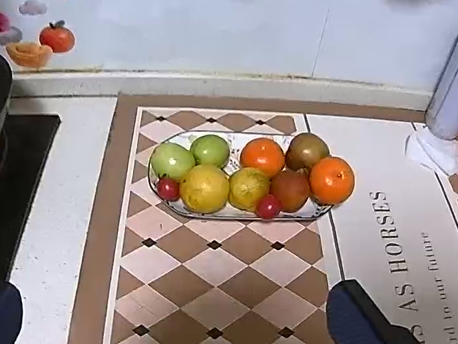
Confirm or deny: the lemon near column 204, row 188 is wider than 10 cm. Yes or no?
No.

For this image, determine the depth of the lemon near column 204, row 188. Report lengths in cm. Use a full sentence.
The lemon near column 204, row 188 sits 49.1 cm from the camera.

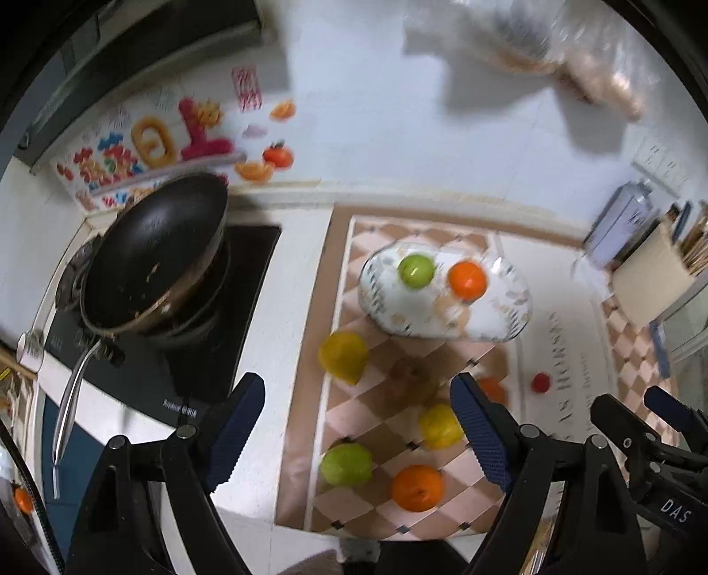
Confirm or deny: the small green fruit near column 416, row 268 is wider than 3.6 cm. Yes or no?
Yes.

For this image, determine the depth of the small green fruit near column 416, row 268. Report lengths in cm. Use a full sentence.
The small green fruit near column 416, row 268 sits 37.6 cm from the camera.

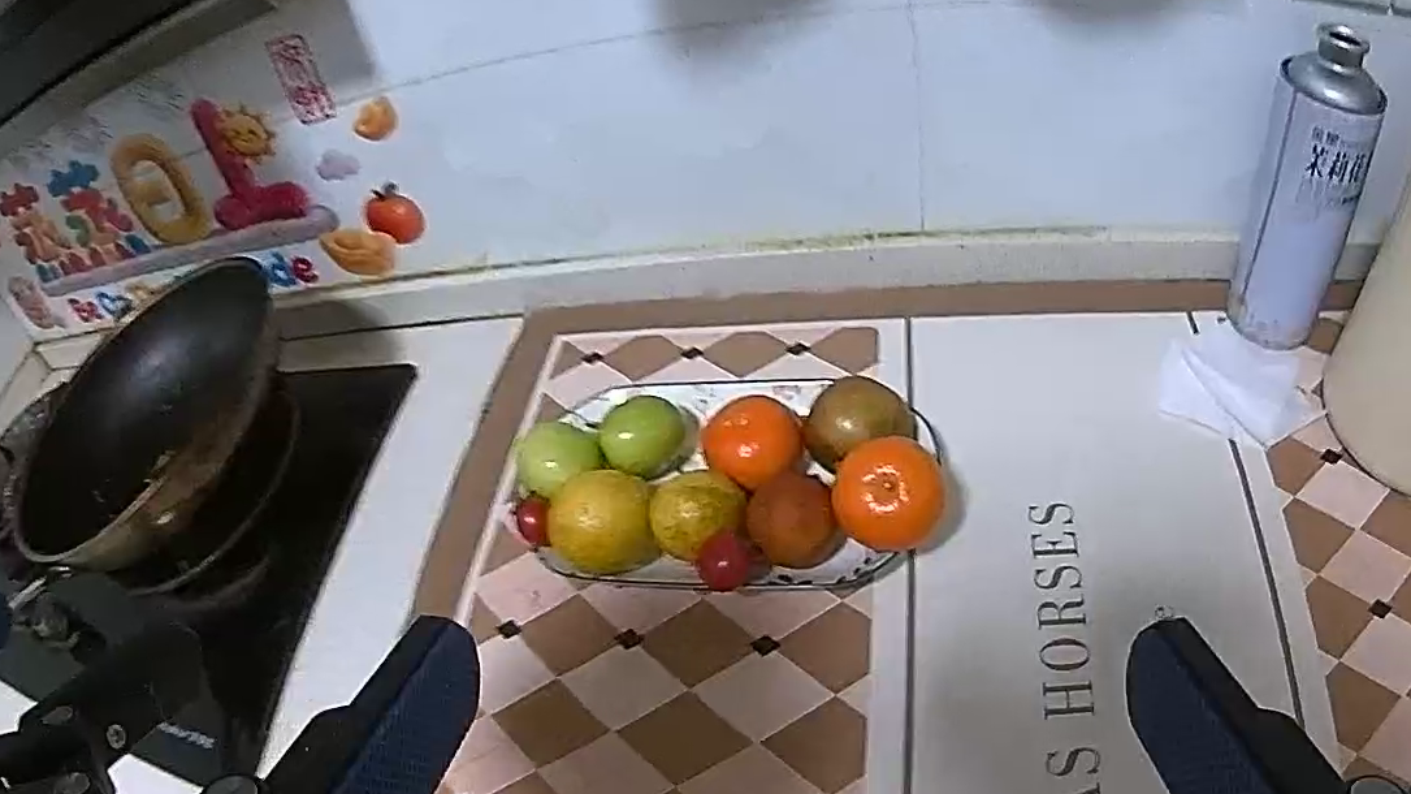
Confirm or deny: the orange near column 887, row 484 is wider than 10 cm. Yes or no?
No.

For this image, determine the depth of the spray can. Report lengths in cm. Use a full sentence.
The spray can sits 39.7 cm from the camera.

